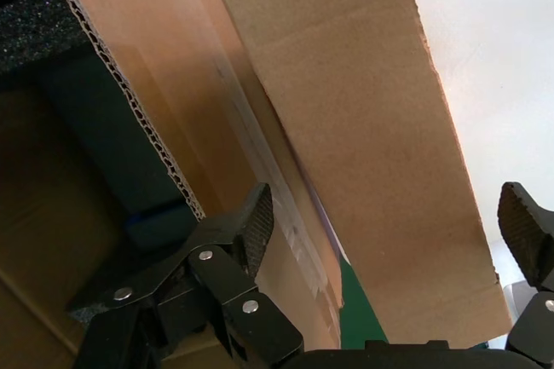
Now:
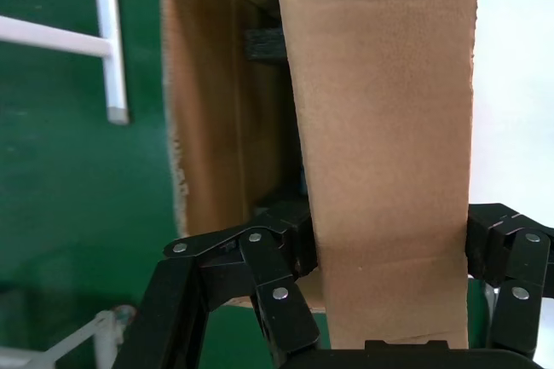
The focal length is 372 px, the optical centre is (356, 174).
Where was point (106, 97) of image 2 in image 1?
out of view
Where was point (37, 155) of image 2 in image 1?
out of view
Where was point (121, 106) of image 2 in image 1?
out of view
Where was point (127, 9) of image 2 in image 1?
out of view
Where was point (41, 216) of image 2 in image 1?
out of view
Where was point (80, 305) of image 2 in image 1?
out of view
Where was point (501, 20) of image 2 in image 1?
out of view
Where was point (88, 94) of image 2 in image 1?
out of view
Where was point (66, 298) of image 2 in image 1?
out of view
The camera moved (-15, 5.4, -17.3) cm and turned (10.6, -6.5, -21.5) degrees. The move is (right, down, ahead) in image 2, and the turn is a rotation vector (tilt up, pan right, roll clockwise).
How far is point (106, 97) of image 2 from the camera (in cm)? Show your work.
Same point in image 1: out of view, so can't triangulate
Estimated depth ≈ 128.4 cm
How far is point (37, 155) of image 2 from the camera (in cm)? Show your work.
Same point in image 1: out of view, so can't triangulate
Estimated depth ≈ 141.0 cm
